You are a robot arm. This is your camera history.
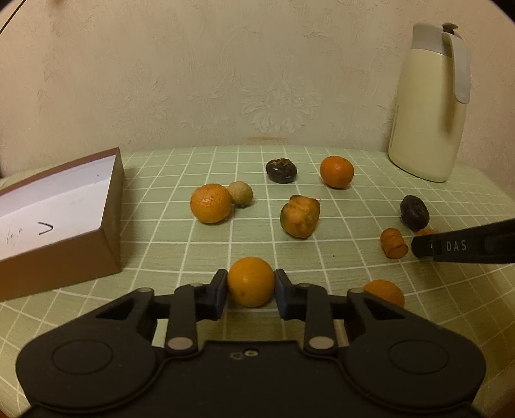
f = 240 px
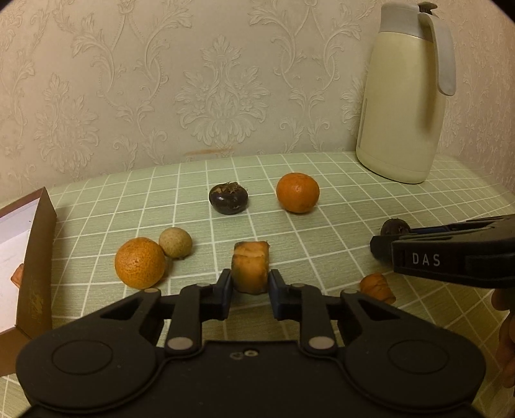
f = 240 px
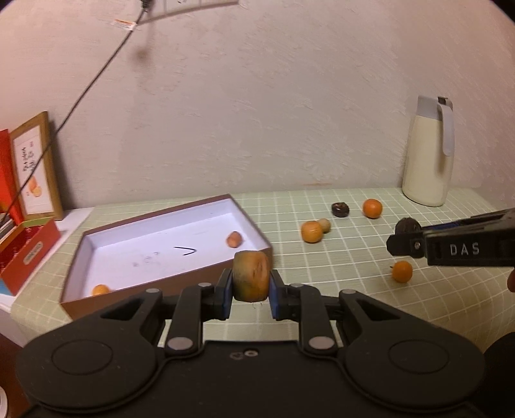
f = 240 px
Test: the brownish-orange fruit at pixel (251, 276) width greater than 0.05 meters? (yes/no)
No.
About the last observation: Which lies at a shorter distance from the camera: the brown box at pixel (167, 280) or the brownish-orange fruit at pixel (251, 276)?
It looks like the brownish-orange fruit is nearer.
